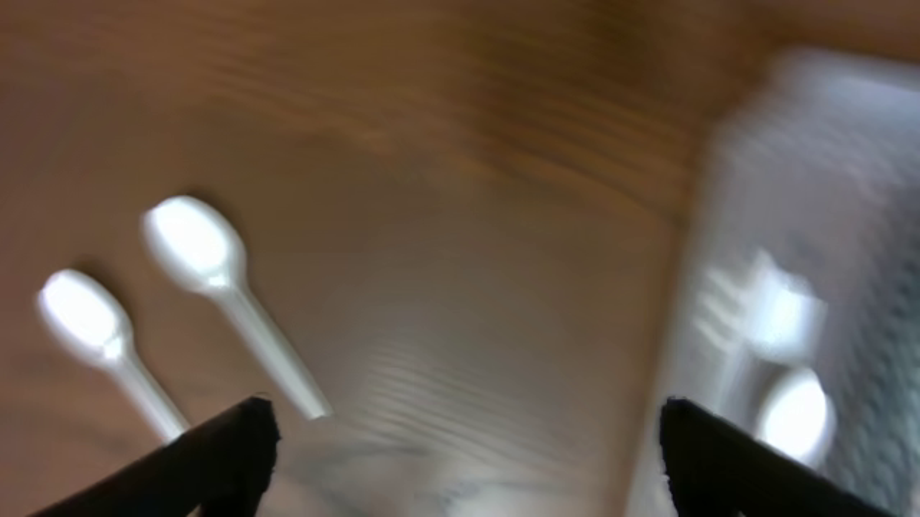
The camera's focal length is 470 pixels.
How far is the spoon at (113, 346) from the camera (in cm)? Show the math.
Actual size: about 11.9 cm
Edge pixels: (48, 281), (179, 412)
Apparent size = sqrt((179 - 48)^2 + (412 - 281)^2) = 185 px
Distance from the camera = focal length * actual size / apparent size = 470 * 11.9 / 185 = 30.2 cm
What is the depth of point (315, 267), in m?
0.302
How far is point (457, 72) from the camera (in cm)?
29.1
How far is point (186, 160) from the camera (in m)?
0.303
